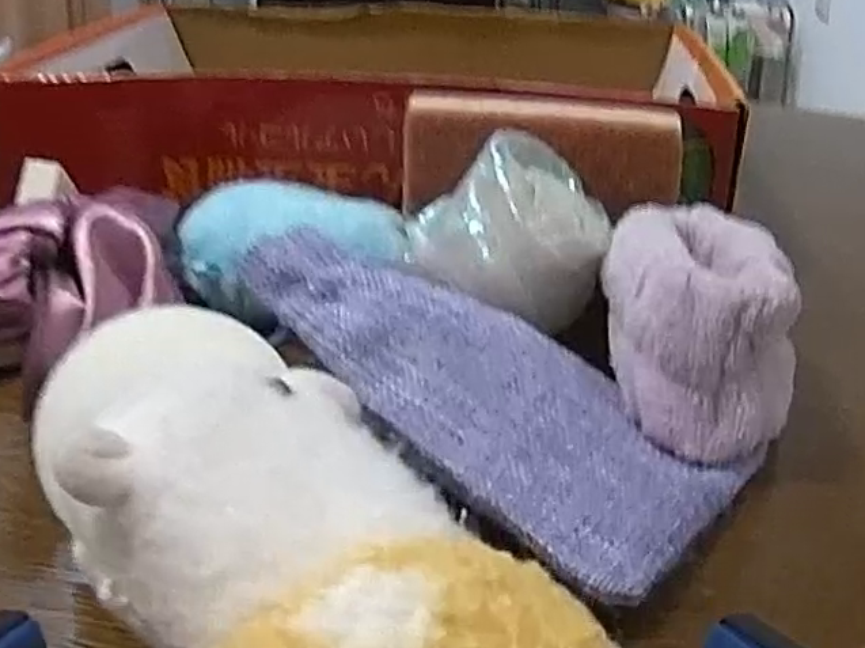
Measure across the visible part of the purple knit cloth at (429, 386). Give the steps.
Physical size ≈ 13.6 cm
Opposite edges: (242, 278), (697, 541)
Apparent size = √((697 − 242)² + (541 − 278)²) = 526 px
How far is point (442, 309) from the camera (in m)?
0.261
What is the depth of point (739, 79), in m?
1.908
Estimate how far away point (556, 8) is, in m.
3.009
